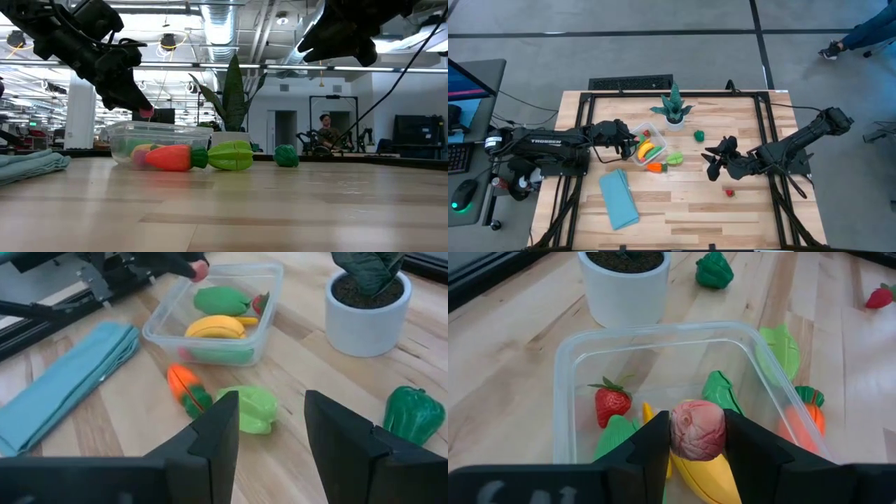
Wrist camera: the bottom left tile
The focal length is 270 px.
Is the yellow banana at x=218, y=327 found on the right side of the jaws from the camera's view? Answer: No
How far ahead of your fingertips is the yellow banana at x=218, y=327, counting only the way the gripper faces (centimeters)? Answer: 28.7
